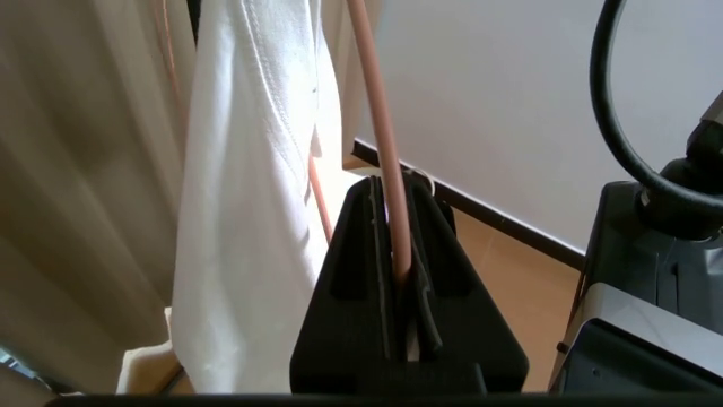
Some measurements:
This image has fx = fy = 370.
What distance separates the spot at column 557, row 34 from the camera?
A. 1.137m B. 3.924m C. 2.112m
A
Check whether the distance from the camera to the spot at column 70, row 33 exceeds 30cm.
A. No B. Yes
B
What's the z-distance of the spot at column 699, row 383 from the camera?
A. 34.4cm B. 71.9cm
A
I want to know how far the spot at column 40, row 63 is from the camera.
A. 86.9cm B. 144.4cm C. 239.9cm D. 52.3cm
D
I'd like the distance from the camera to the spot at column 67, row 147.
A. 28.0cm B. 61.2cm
B
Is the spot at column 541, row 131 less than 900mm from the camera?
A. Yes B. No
B
